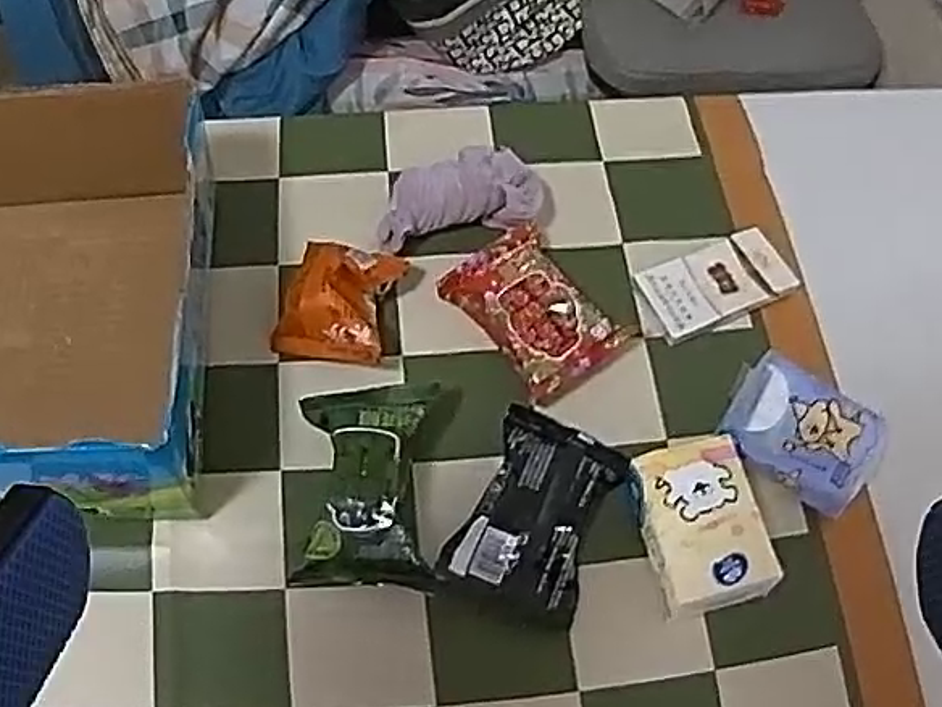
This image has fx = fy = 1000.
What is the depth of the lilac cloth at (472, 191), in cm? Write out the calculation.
Physical size: about 10.8 cm
Endpoints: (387, 207), (543, 179)
Size in pixels = sqrt((543 - 387)^2 + (207 - 179)^2) = 158 px
Depth = focal length * physical size / size in pixels = 1000 * 10.8 / 158 = 68.4 cm
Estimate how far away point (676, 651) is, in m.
0.528
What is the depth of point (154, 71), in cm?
123.6
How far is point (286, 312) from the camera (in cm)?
62.4
